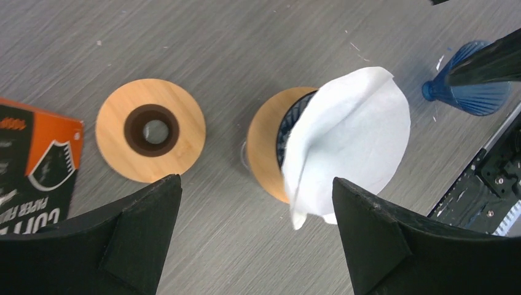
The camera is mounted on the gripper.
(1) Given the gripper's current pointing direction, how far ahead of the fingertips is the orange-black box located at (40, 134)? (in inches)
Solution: 3.0
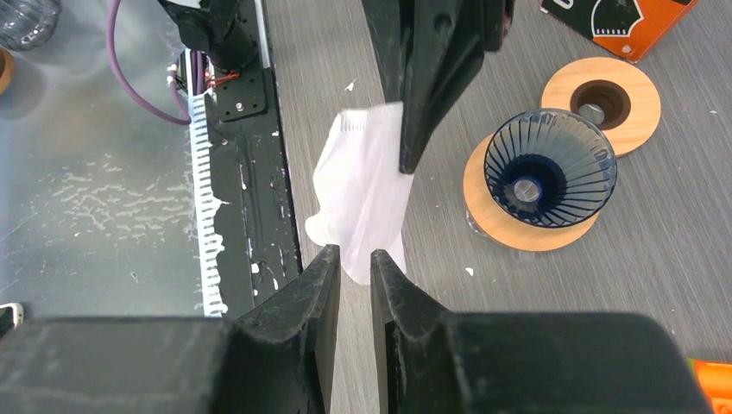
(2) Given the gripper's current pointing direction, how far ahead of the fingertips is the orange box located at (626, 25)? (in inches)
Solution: 13.1
